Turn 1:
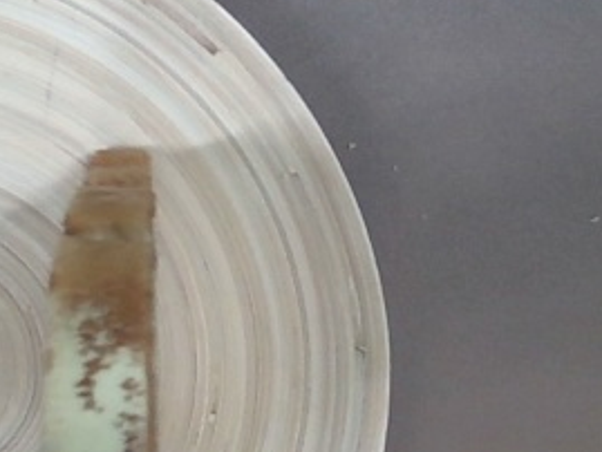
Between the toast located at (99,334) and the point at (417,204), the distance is 19.1 cm.
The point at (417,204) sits 31.3 cm from the camera.
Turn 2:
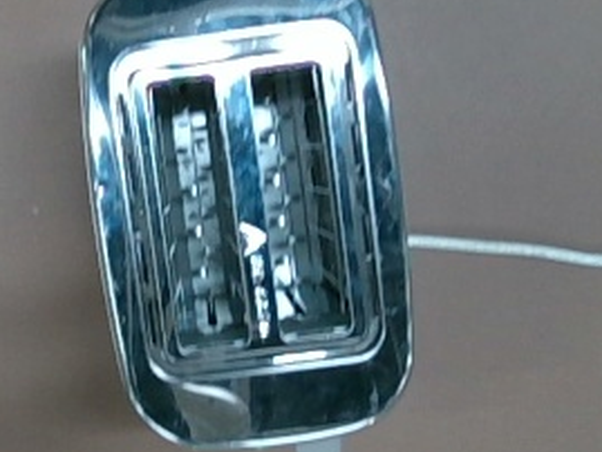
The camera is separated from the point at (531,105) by 63.2 cm.
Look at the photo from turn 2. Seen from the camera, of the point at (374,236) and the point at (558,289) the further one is the point at (558,289).
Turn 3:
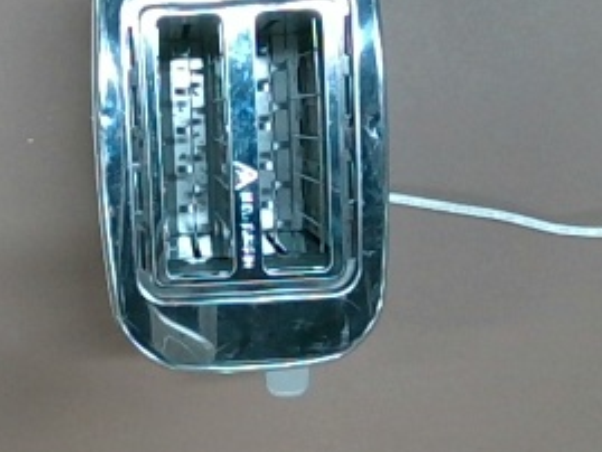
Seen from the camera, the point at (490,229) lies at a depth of 67.3 cm.
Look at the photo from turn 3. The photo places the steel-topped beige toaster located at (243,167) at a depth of 45.9 cm.
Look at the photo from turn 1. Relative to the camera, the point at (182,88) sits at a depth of 25.6 cm.
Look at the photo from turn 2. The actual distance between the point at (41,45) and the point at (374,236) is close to 28.8 cm.
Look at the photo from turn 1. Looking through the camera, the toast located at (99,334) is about 13.7 cm away.
